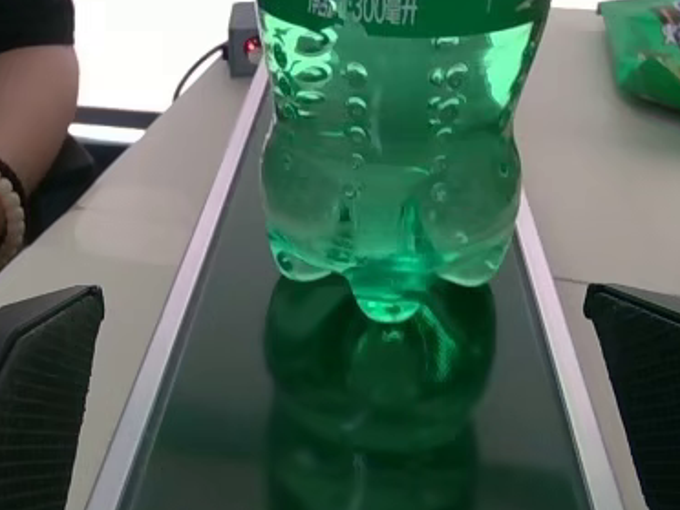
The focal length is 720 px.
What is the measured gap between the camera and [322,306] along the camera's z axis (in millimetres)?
177

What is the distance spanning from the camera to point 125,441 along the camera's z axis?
137 mm

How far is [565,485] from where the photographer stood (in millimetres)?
135

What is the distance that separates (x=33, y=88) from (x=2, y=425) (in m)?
0.51

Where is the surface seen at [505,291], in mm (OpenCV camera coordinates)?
(40, 9, 184)

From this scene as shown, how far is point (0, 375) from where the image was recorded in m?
0.07

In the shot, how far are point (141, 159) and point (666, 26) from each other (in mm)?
341

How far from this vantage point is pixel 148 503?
126 mm

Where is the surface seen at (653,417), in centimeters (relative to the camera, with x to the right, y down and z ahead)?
(3.7, 2.0, 9.0)

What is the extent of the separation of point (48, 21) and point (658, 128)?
439 mm

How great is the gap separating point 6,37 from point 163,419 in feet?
1.56

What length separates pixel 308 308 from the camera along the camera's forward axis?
0.580 ft

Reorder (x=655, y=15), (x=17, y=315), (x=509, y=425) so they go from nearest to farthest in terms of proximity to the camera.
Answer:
(x=17, y=315), (x=509, y=425), (x=655, y=15)

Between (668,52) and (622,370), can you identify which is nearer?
(622,370)

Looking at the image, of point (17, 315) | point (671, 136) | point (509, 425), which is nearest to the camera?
point (17, 315)

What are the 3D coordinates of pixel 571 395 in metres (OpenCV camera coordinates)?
(0.047, 0.029, 0.154)

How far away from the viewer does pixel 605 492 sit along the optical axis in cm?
13.4

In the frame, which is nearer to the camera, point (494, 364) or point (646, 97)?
point (494, 364)

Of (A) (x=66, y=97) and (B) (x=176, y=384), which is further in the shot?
(A) (x=66, y=97)

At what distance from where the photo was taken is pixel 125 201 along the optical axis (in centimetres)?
36.2

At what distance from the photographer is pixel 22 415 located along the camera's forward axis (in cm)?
7.2

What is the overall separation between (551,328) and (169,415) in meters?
0.09

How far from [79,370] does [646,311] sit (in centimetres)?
7.1
